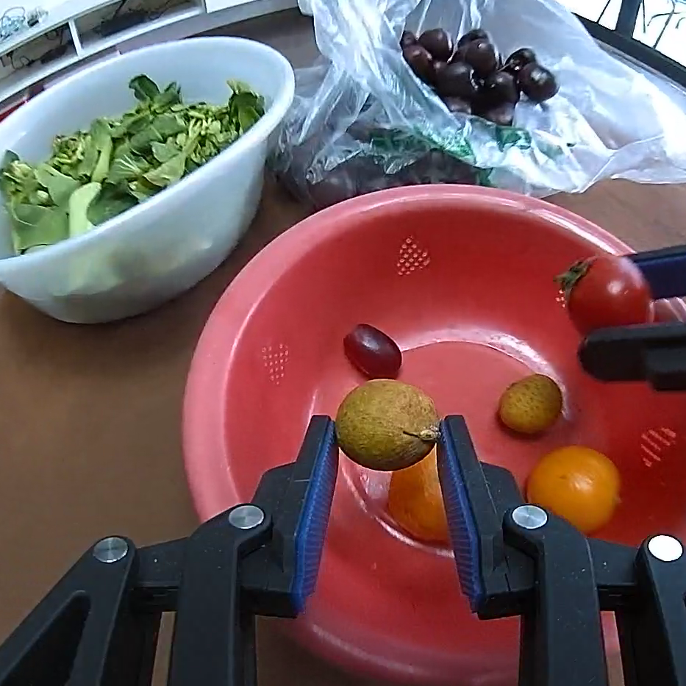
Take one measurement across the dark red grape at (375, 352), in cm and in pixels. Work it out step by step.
Real span ≈ 2.0 cm
Edges: (358, 370), (390, 338)
Span in pixels = sqrt((390 - 358)^2 + (370 - 338)^2) = 45 px
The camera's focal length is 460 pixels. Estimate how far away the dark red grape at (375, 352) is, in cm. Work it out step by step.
Depth = focal length * real span / span in pixels = 460 * 2.0 / 45 = 20.4 cm
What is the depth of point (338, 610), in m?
0.104
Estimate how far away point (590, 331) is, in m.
0.130
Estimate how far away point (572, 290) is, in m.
0.134
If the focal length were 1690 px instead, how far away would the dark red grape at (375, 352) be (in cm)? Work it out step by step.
Depth = focal length * real span / span in pixels = 1690 * 2.0 / 45 = 75.1 cm
